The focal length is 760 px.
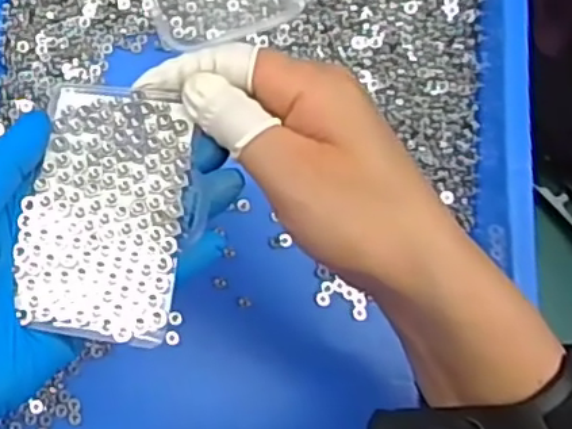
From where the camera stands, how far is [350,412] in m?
0.41

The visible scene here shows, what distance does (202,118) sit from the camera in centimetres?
27.6

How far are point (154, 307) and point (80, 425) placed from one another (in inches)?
6.08

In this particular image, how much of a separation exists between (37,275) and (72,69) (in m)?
0.18

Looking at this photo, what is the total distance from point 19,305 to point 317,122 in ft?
0.40

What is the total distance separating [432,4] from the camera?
1.493ft

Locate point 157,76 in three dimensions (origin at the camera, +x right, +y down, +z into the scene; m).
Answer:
(-0.049, -0.053, 0.288)

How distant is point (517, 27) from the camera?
0.43 meters

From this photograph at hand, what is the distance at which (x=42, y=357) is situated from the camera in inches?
10.17

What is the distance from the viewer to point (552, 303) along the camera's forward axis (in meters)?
0.48

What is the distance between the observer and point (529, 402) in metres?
0.30

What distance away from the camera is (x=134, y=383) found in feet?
1.28

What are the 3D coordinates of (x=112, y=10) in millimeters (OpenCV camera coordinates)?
(-98, -117, 421)

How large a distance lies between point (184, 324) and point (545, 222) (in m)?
0.21

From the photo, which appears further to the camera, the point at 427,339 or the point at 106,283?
the point at 427,339

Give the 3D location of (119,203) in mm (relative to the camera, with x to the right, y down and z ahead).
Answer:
(-60, -4, 270)

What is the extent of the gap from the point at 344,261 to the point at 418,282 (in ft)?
0.08

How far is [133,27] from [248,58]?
17.0 centimetres

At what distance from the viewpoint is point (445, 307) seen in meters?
0.28
